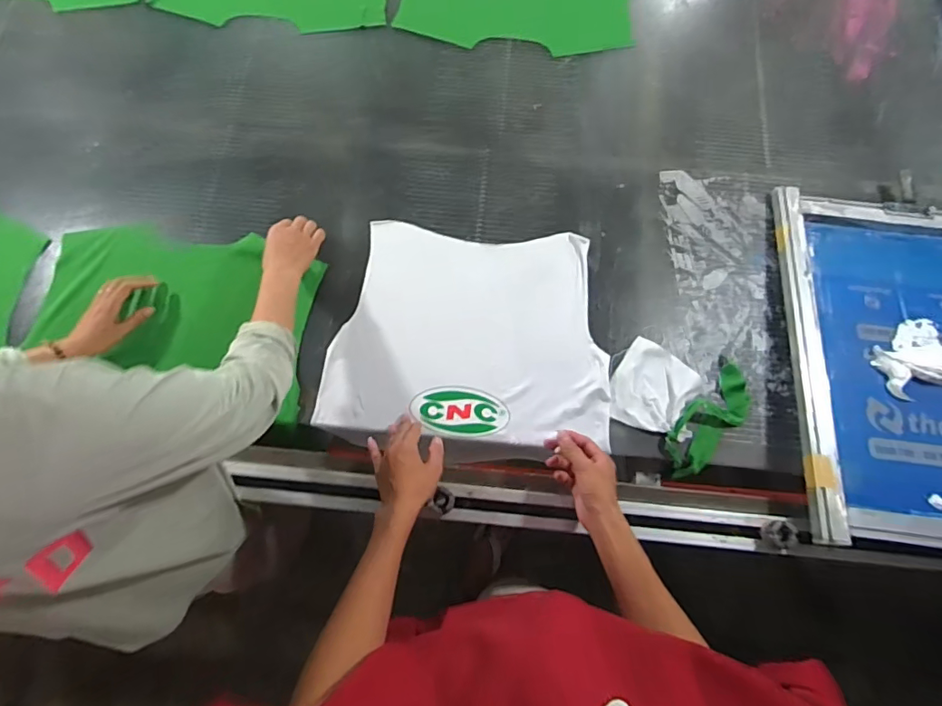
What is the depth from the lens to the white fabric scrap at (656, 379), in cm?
81.1
